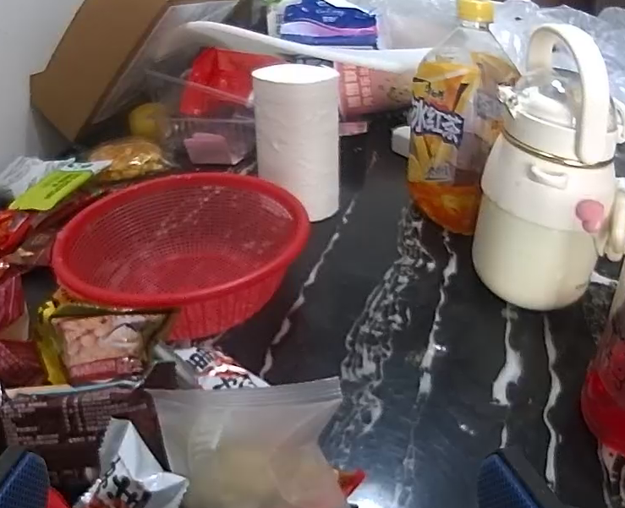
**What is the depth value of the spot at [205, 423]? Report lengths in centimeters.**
20.2 centimeters

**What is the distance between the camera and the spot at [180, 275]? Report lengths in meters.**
0.401 meters

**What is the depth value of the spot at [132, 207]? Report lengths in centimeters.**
40.9 centimeters

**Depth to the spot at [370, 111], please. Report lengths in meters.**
0.681 meters

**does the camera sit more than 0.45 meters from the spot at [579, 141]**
no

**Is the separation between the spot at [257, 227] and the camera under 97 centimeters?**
yes

